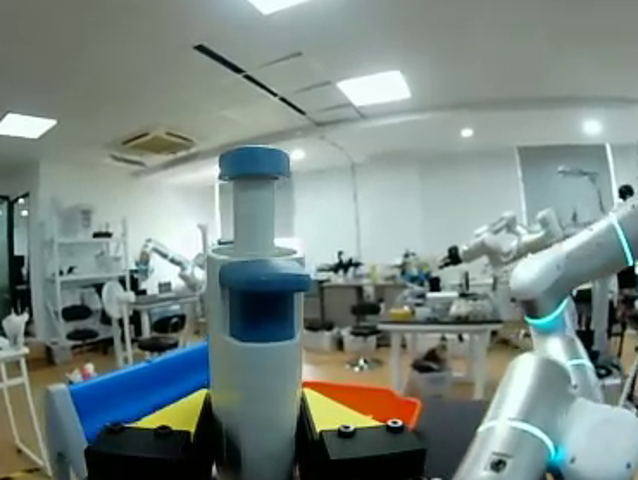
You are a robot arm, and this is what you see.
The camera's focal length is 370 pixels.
A straight line from the surface at (x=331, y=225) to the surface at (x=261, y=125) would be 2.13 m long.
A straight line from the surface at (x=433, y=206) to the surface at (x=319, y=195) would be 1.77 m long.
A straight line from the surface at (x=181, y=157) to the surface at (x=145, y=404) would be 4.95 m long.
Looking through the camera, the surface at (x=319, y=195) is about 5.76 m away.
In this image, the depth of the surface at (x=433, y=206) is roughly 5.25 m.
From the look of it, the surface at (x=145, y=404) is 0.37 m from the camera.
The range from the camera to the surface at (x=181, y=157) is 4.81 m.
